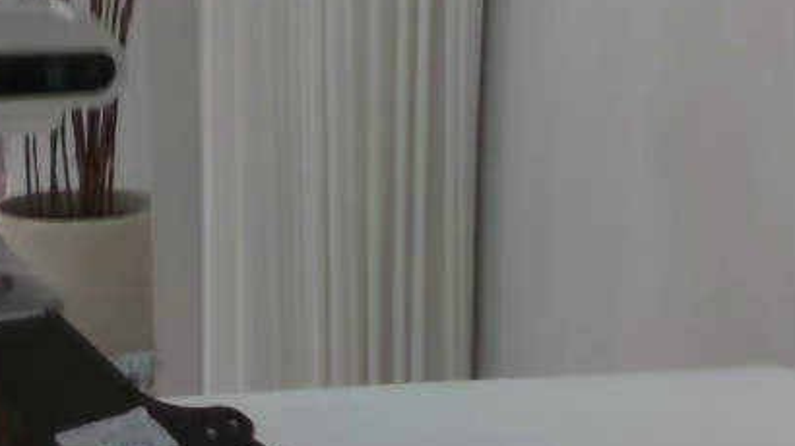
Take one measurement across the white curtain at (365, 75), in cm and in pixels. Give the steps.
Actual size ≈ 38.3 cm
Edge pixels: (200, 75), (479, 75)
Apparent size = 479 - 200 = 279 px
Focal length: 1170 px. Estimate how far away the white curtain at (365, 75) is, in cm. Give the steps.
Depth = focal length · actual size / apparent size = 1170 · 38.3 / 279 = 160.6 cm
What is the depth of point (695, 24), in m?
1.057
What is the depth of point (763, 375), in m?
0.720
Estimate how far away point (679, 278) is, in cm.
111.6
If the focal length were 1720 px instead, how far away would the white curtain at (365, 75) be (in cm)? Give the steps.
Depth = focal length · actual size / apparent size = 1720 · 38.3 / 279 = 236.1 cm
